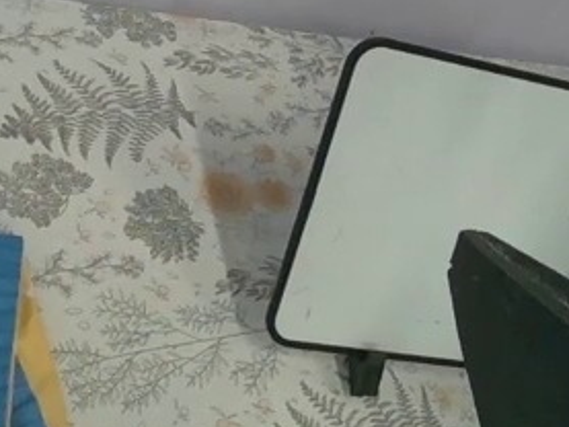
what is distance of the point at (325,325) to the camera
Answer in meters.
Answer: It's roughly 0.593 m from the lens.
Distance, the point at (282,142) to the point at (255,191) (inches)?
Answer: Just about 2.4 in.
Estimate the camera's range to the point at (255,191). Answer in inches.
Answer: The camera is 26.6 in from the point at (255,191).
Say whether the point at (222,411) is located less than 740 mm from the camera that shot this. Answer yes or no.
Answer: yes
